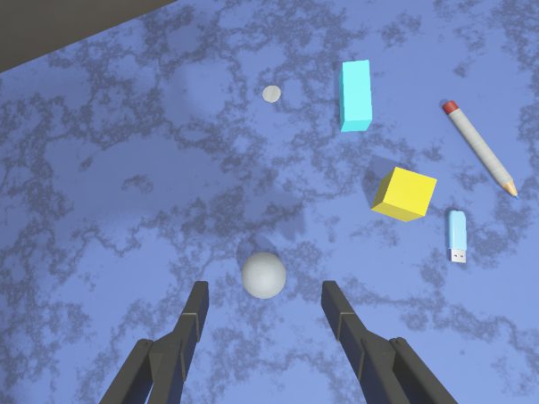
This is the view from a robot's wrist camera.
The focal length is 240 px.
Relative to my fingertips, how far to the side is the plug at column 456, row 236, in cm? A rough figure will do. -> right 19 centimetres
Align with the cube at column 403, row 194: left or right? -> right
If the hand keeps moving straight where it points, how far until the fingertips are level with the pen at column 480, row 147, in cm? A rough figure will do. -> 10 centimetres
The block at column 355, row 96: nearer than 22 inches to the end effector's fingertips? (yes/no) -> yes
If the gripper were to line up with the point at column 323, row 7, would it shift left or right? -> right
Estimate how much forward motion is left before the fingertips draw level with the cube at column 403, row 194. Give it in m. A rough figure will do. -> 0.06 metres
